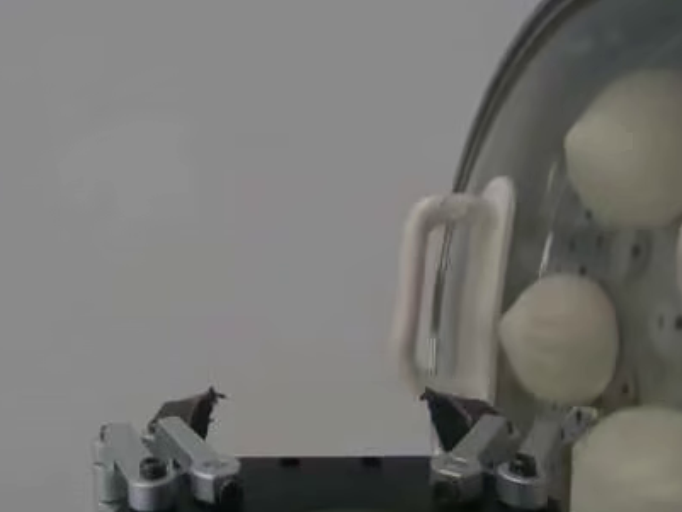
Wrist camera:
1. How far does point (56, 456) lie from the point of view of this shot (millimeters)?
It's about 503 millimeters away.
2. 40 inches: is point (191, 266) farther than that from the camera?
No
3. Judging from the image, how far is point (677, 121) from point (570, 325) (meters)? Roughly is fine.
That's roughly 0.12 meters.
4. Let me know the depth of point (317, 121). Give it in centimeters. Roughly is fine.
57 centimeters from the camera.
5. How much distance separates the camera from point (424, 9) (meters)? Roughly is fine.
Around 0.59 meters.
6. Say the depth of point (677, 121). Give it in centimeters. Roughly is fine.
30 centimeters, roughly.
